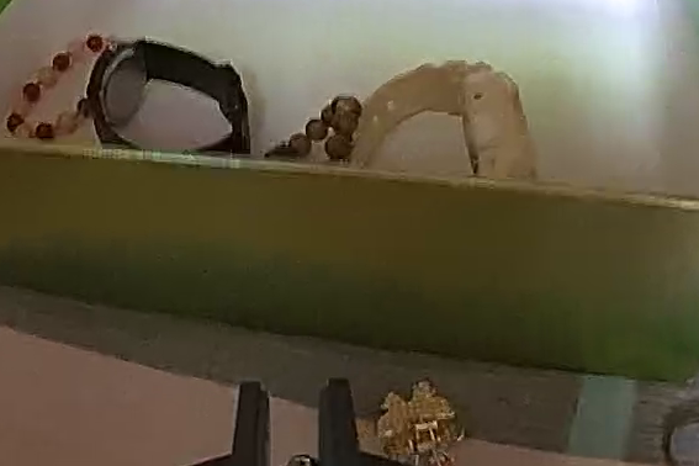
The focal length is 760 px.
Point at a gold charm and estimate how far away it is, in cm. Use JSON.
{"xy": [416, 430], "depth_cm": 18.2}
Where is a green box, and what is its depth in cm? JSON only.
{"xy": [531, 274], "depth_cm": 16.5}
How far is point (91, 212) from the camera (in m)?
0.193
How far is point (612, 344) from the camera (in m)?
0.178
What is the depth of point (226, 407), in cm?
20.4
